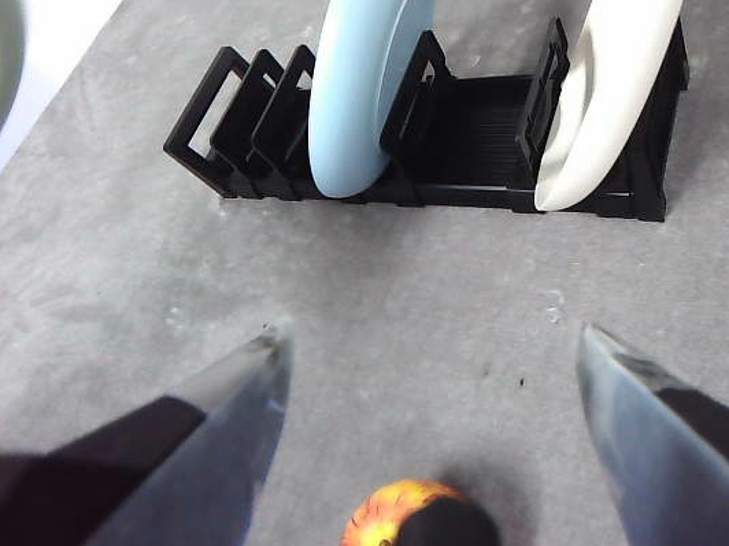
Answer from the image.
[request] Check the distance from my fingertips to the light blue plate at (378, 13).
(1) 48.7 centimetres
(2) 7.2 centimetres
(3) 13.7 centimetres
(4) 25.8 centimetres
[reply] 4
